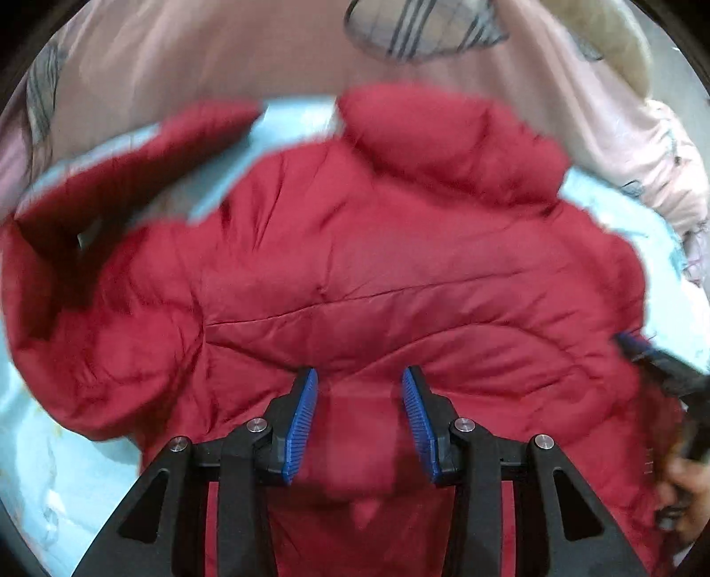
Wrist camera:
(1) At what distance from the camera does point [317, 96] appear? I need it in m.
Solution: 0.253 m
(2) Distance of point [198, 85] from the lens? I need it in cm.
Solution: 19.6 cm
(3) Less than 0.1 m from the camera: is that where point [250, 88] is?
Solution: no
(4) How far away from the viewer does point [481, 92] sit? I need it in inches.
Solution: 10.2 in
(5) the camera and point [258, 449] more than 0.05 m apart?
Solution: yes
